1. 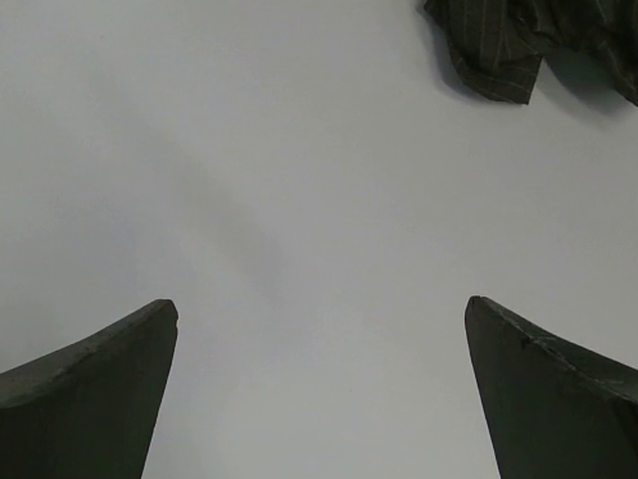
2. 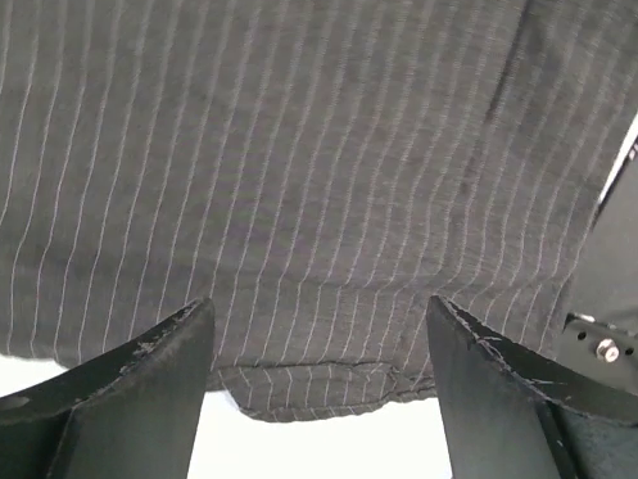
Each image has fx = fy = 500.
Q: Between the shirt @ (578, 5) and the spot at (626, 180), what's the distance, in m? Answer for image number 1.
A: Around 0.134 meters.
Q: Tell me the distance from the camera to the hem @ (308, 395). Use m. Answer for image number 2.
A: Depth: 0.305 meters.
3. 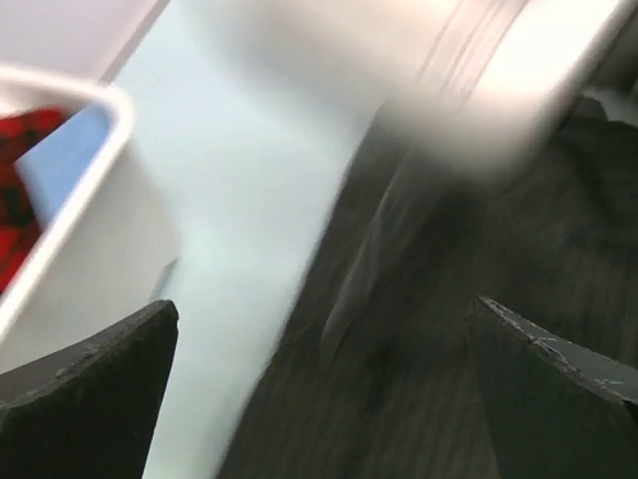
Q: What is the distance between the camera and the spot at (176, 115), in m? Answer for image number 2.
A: The depth is 0.249 meters.
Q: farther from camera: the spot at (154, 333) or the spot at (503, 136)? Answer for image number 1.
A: The spot at (503, 136) is more distant.
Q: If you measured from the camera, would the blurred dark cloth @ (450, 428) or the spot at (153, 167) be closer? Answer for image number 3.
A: The blurred dark cloth @ (450, 428).
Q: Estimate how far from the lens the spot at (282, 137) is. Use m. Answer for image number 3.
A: Looks like 0.524 meters.
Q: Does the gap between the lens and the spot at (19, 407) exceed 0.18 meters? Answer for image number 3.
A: no
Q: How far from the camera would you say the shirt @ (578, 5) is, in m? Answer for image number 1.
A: Looks like 0.316 meters.
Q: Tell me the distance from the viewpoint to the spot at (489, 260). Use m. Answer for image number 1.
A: Its depth is about 0.342 meters.
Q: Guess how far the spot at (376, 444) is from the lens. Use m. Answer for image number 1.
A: I'd say 0.319 meters.
